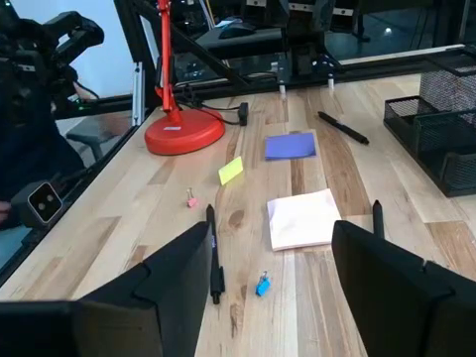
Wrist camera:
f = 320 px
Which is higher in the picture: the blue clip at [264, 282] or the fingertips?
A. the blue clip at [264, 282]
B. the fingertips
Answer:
B.
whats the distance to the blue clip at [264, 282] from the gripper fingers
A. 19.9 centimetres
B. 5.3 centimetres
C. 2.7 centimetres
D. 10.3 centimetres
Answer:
A.
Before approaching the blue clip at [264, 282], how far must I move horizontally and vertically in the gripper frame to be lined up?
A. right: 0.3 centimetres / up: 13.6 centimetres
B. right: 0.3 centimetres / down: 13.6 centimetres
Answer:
B.
